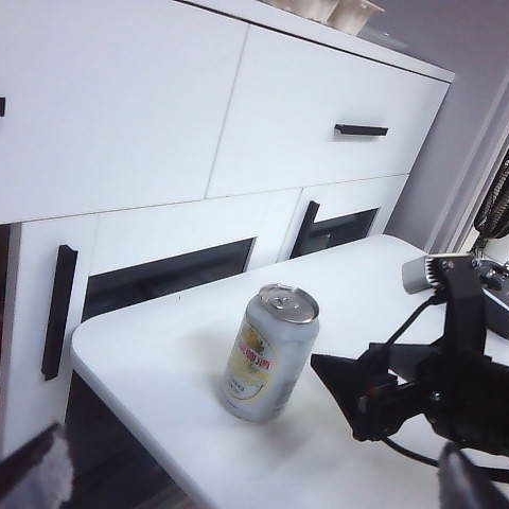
Ignoring left-right and up-down, how far ahead of the fingers along the approach axis is the can located at (279, 328)? Give it in meters. Digits only. 0.25
